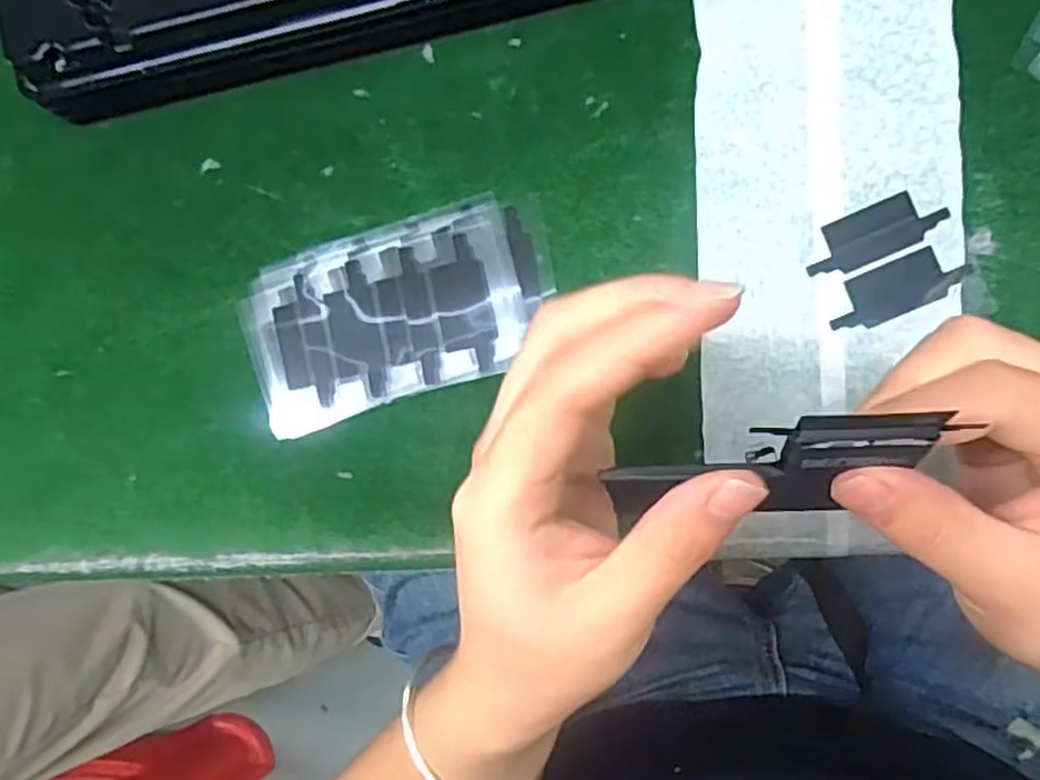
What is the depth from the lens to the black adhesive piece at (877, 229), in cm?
26.7
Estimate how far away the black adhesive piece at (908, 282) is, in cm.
26.7
